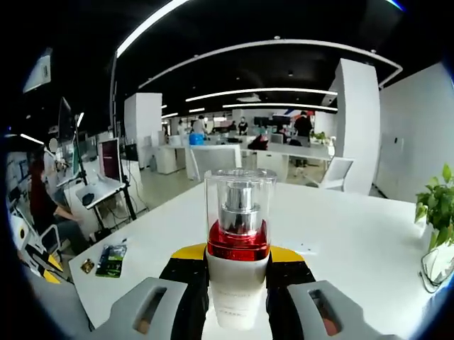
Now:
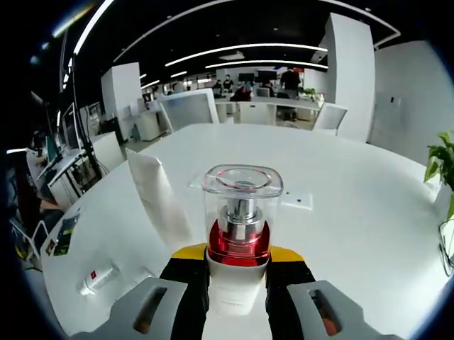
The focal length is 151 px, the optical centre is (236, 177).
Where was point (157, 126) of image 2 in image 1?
[174, 161]
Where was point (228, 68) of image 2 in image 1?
[244, 109]
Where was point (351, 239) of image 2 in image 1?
[340, 271]
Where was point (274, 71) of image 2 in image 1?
[288, 116]
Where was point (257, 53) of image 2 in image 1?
[272, 96]
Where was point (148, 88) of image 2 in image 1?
[166, 119]
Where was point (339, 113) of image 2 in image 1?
[346, 165]
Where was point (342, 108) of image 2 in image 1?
[349, 159]
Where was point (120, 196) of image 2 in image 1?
[173, 238]
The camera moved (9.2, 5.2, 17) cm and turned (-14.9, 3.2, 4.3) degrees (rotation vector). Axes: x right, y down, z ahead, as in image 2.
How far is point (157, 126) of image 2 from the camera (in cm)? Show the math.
Same point in image 1: (174, 161)
Lens distortion: too large to triangulate
Depth by eye ≈ 319.2 cm
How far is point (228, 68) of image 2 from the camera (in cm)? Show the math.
Same point in image 1: (244, 109)
Lens distortion: too large to triangulate
Depth by eye ≈ 433.8 cm
